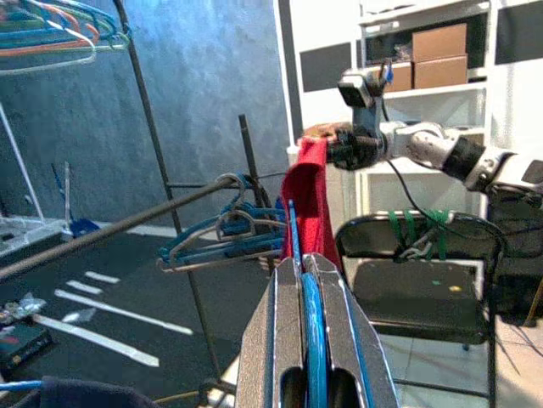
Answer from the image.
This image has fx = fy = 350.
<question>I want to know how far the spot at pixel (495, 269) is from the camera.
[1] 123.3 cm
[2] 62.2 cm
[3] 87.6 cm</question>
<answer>3</answer>
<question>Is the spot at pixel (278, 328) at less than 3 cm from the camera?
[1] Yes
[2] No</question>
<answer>2</answer>
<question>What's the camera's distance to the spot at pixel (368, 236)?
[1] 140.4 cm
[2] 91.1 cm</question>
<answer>2</answer>
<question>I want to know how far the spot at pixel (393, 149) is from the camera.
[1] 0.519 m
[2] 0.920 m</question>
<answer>1</answer>
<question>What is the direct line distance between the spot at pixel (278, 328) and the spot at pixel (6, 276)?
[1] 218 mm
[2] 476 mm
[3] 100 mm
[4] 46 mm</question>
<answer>2</answer>
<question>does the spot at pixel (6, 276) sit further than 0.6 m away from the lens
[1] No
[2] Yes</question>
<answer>1</answer>
